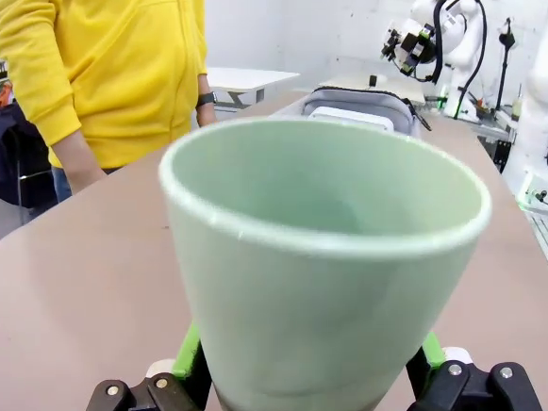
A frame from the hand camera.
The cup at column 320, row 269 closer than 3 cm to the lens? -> No.
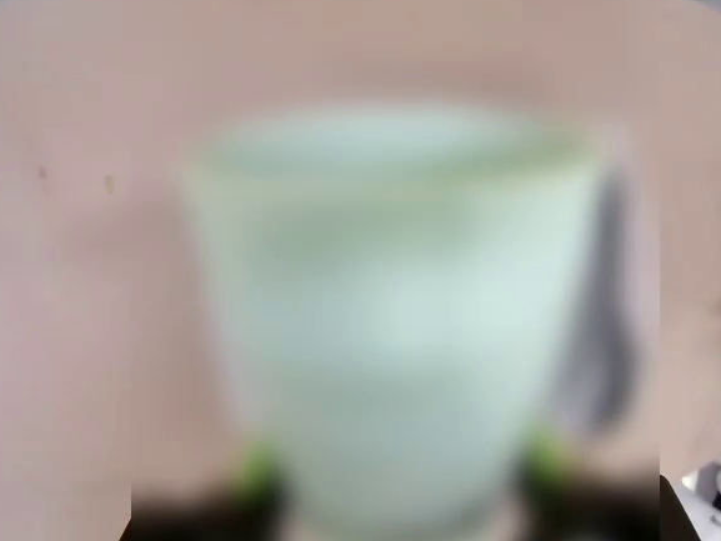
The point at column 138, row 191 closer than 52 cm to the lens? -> Yes.
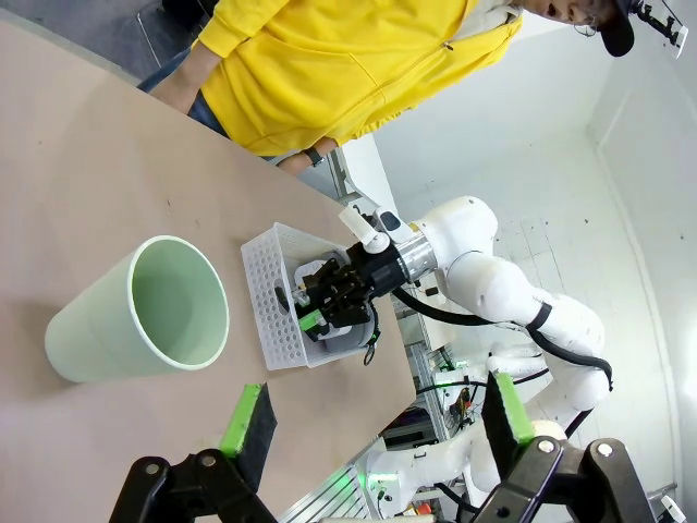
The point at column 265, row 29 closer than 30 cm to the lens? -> No.
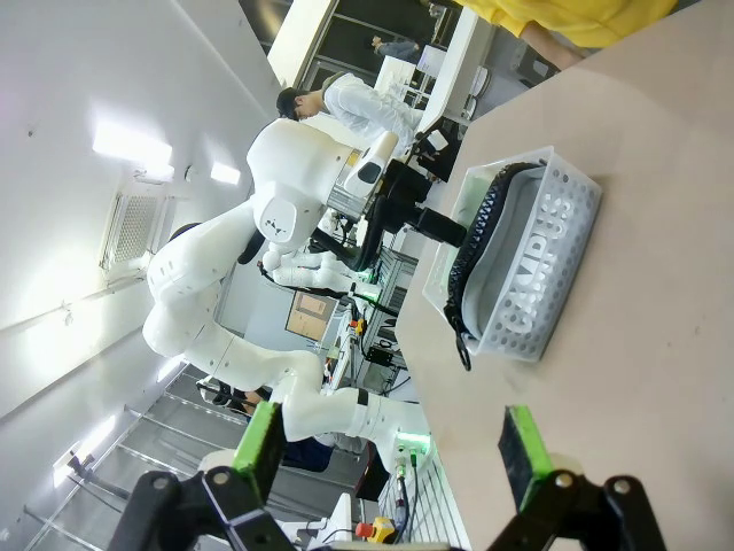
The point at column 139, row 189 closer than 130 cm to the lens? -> No.
